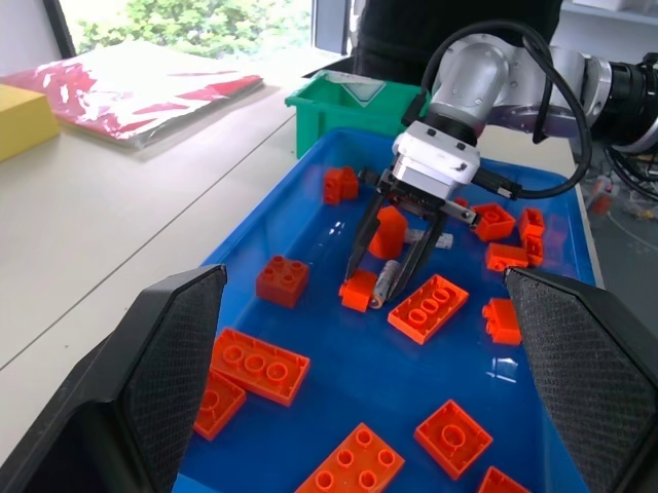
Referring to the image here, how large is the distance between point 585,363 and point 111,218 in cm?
39.8

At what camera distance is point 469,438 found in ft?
0.724

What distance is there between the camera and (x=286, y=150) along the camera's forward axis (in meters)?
0.503

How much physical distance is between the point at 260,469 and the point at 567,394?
0.178 meters

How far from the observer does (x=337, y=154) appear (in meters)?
0.413

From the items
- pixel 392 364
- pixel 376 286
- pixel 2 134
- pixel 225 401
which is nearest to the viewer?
pixel 225 401

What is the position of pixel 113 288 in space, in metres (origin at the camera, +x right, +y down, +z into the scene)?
(-0.165, 0.030, 0.306)

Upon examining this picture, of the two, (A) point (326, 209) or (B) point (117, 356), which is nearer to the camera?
(B) point (117, 356)

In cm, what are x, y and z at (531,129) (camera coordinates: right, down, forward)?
(15.6, -9.3, 31.1)

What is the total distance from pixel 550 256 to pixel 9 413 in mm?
377

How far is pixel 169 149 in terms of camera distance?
19.24 inches

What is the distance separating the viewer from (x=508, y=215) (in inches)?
14.37

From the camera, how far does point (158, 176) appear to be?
0.440 metres

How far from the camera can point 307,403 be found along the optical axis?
23.8 cm

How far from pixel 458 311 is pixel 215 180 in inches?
11.23

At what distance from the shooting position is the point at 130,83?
0.597 metres

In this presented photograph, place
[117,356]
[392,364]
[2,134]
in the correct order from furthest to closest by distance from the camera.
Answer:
1. [2,134]
2. [392,364]
3. [117,356]

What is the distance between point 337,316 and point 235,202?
0.574 feet

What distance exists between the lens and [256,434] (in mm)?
222

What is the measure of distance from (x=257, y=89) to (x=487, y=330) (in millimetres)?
552

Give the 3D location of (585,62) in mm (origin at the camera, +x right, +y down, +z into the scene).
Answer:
(196, -144, 306)

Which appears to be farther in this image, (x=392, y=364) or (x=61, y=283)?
(x=61, y=283)
